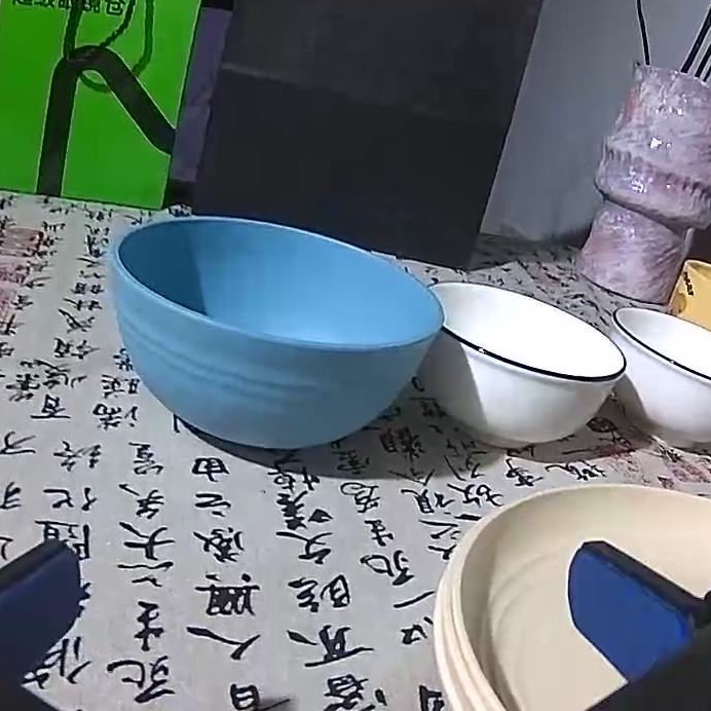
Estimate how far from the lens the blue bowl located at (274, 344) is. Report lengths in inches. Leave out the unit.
11
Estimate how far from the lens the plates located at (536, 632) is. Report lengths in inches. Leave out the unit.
10
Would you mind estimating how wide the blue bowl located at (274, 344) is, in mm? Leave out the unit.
128
